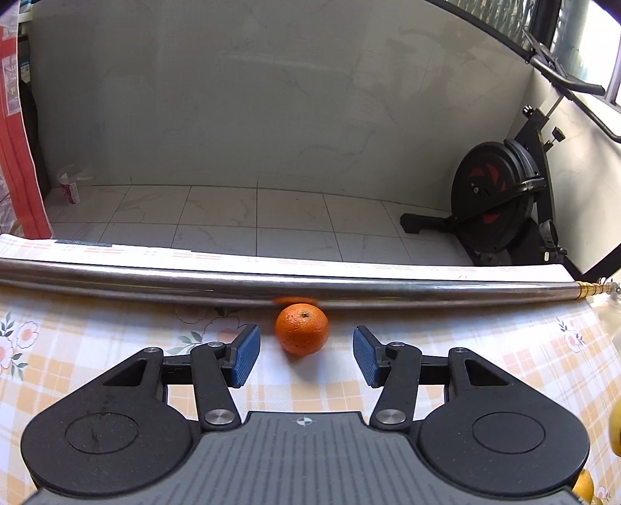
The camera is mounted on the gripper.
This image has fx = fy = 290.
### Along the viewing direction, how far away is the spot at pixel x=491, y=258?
105.8 centimetres

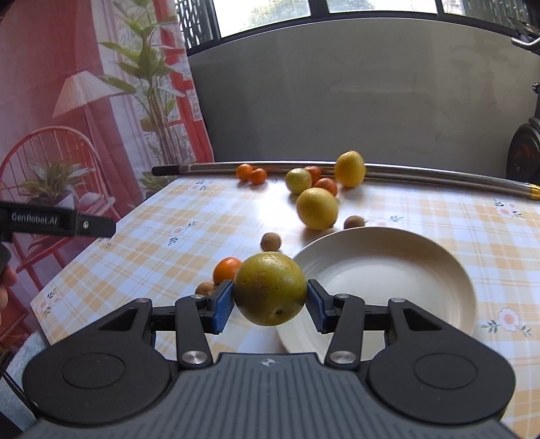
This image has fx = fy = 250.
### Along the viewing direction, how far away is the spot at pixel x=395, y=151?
127.8 centimetres

